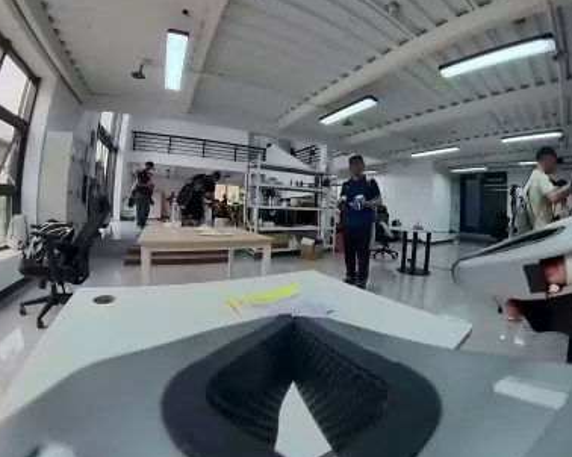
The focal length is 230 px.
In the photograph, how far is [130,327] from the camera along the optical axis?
403 mm

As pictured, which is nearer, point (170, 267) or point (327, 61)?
point (327, 61)

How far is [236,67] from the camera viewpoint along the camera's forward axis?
8.690 ft

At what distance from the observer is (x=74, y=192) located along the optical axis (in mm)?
2472

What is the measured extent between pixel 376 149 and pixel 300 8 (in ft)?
14.799

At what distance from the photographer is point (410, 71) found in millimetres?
2419

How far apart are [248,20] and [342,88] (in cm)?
163.4

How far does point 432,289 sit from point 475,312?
78.8cm

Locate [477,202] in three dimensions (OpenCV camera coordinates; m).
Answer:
(5.310, -0.640, 5.186)

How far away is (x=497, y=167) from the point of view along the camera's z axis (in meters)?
4.581

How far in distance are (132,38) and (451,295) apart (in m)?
5.081

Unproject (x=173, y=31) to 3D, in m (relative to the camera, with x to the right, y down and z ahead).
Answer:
(-1.028, -1.756, 1.490)

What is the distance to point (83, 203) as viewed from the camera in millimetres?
2833

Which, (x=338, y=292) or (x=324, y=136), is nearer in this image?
(x=338, y=292)

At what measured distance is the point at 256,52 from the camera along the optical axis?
91.34 inches

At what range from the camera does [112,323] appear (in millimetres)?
403

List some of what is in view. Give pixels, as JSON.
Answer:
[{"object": "book", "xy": [279, 301]}]

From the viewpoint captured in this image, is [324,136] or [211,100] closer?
[211,100]
